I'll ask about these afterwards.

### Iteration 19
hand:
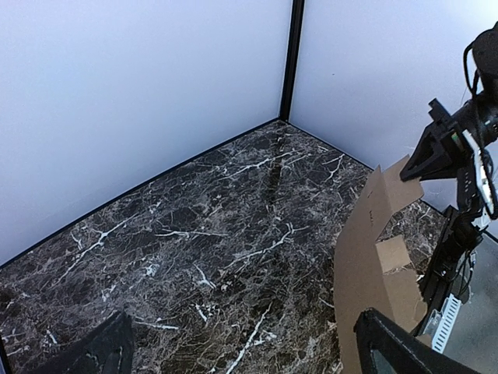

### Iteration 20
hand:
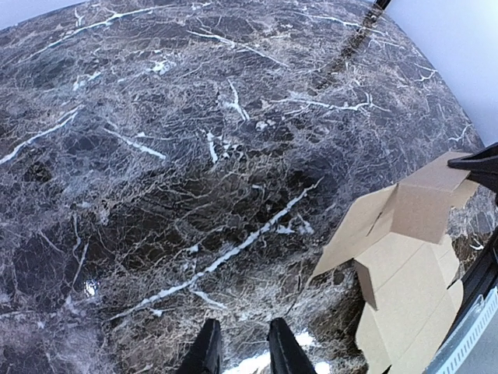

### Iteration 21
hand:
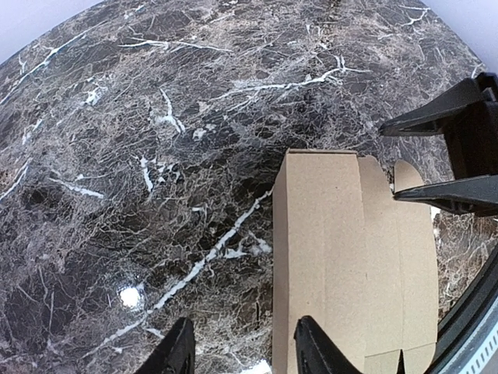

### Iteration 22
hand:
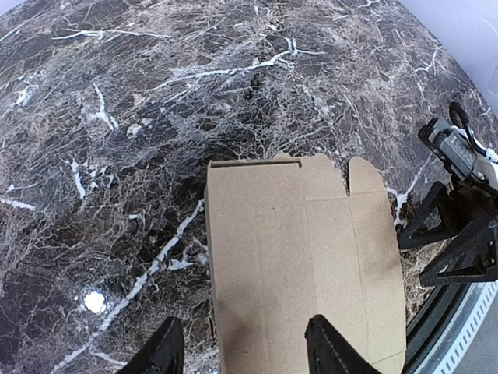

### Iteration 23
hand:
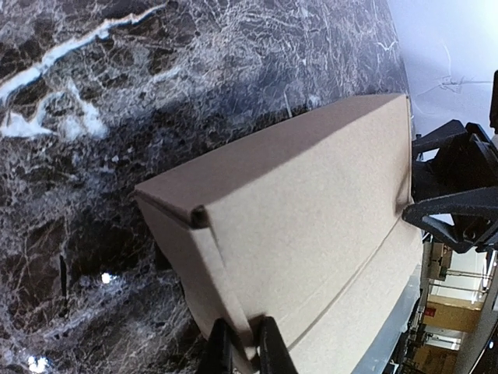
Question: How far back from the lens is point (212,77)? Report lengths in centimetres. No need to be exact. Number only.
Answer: 13

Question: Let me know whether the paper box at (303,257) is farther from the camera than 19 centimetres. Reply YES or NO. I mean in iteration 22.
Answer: NO

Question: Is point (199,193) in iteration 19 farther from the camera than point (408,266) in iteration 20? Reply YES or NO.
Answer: YES

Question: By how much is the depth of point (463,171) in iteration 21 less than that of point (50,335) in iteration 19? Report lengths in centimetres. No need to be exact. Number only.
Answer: 22

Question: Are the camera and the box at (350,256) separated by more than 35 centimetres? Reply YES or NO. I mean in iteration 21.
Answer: NO

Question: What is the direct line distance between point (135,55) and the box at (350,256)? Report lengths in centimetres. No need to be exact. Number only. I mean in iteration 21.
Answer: 35

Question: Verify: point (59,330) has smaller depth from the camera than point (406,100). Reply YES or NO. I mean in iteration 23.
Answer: YES

